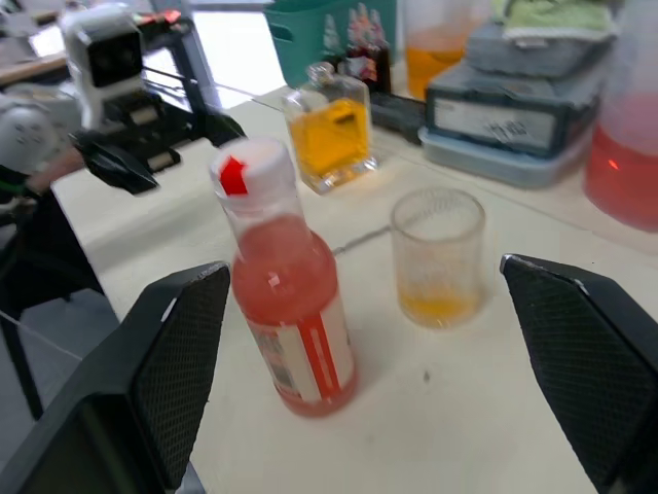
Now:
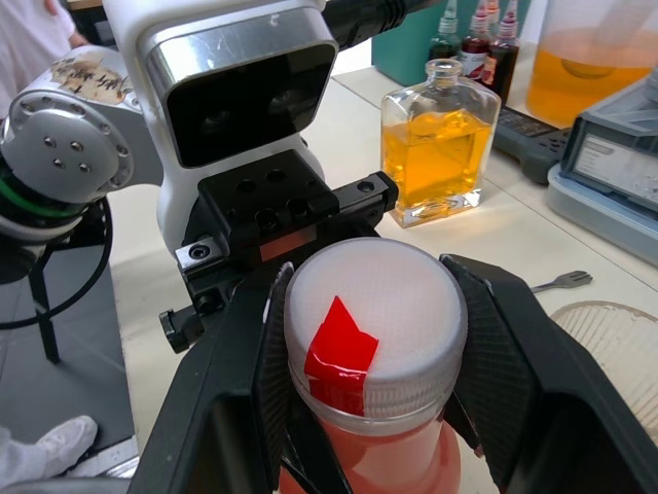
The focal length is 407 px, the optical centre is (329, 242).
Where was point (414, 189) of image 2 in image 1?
[321, 163]
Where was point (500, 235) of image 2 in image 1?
[393, 185]
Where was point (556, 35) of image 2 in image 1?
[415, 35]
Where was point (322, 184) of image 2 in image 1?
[223, 132]
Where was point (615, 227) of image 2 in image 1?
[467, 159]
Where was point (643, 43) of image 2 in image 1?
[469, 30]
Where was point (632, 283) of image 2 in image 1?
[486, 195]
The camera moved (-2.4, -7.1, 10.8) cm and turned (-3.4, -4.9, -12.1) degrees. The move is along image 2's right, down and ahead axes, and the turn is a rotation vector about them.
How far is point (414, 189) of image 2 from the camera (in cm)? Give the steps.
In image 1: (321, 163)
Lens distortion: small
Without the rotation = (321, 163) rotated by (3.4, 4.9, 12.1) degrees = (375, 141)
Parallax in y = 141 - 189 = -48 px
Pixels from centre = 141 - 242 = -101 px
Depth = (focal length * move down - pixels from centre * move ahead) / parallax = (407 * (-7.1) - (-101) * 10.8) / (-48) = (-2889.7 - (-1090.8)) / (-48) = -1798.9 / (-48) = 37.5 cm
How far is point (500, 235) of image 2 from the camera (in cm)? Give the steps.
In image 1: (393, 185)
Lens distortion: small
Without the rotation = (393, 185) rotated by (3.4, 4.9, 12.1) degrees = (443, 178)
Parallax in x = 443 - 500 = -57 px
Pixels from centre = 443 - 329 = 114 px
Depth = (focal length * move right - pixels from centre * move ahead) / parallax = (407 * (-2.4) - 114 * 10.8) / (-57) = (-976.8 - 1231.2) / (-57) = -2208 / (-57) = 38.7 cm
